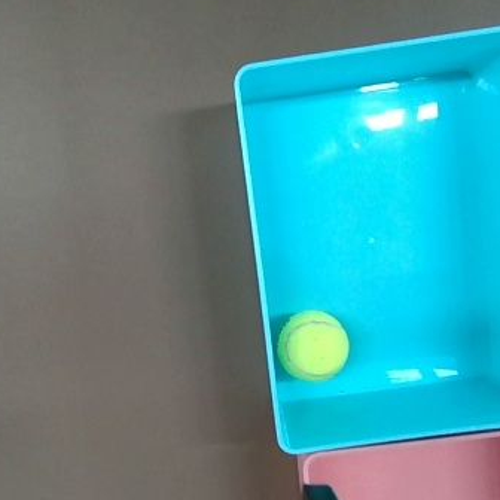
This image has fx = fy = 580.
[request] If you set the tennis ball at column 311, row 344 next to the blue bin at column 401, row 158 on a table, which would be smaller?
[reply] tennis ball
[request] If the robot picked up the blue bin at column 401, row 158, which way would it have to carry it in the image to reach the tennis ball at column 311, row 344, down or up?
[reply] down
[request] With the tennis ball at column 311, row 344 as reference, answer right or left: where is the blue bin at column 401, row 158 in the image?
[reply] right
